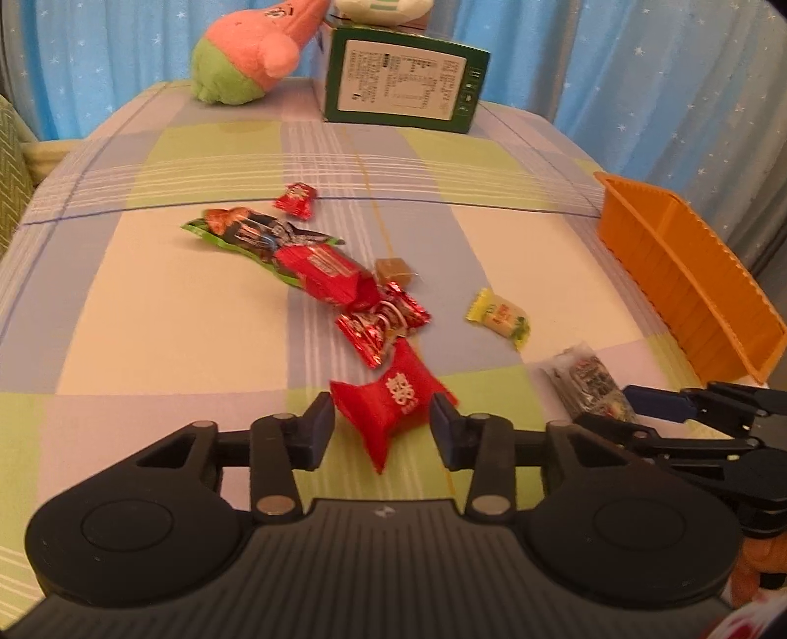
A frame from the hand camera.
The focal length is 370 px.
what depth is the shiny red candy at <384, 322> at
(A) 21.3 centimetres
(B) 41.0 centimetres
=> A
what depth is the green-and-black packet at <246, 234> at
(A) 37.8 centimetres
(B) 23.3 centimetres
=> B
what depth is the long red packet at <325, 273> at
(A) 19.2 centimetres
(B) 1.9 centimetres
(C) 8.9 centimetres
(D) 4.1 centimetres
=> A
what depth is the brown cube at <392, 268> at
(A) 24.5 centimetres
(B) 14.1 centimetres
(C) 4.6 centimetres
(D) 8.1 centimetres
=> A
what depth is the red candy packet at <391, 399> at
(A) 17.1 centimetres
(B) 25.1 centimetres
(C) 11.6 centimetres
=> A
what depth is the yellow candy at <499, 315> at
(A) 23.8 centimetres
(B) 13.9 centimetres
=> A
